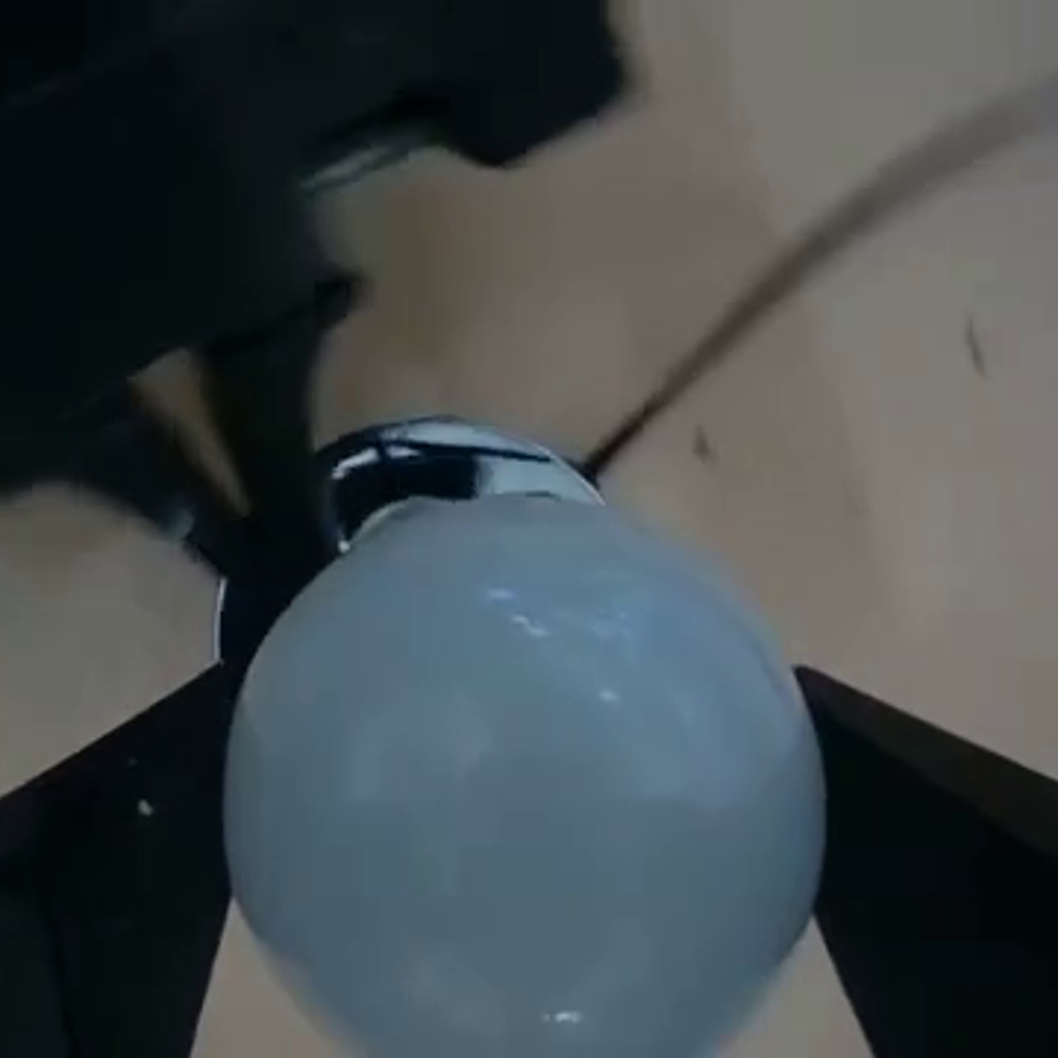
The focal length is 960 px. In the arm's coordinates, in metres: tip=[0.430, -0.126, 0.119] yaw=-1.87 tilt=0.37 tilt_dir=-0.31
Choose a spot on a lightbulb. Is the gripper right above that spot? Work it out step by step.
Lightbulb: at (518, 771)
Going straight down, the gripper lands at: (513, 695)
Offset right in the image ≈ -0.002 m
Offset up in the image ≈ -0.004 m
Image right, in the arm's axes = (cos(yaw), sin(yaw)) = (cos(-1.87), sin(-1.87)) = (-0.295, -0.956)
Image up, in the arm's axes = (-sin(yaw), cos(yaw)) = (0.956, -0.295)
Move = offset right * image right + offset up * image up = -0.002 * (-0.295, -0.956) + (-0.004) * (0.956, -0.295) = (-0.003, 0.003) m
New position = tip + move = (0.430, -0.126) + (-0.003, 0.003) = (0.427, -0.123) m
Length of the move = sqrt((-0.003)^2 + 0.003^2) = 0.004 m
Lined up (within 0.02 m)? 0.004 < 0.02, so yes
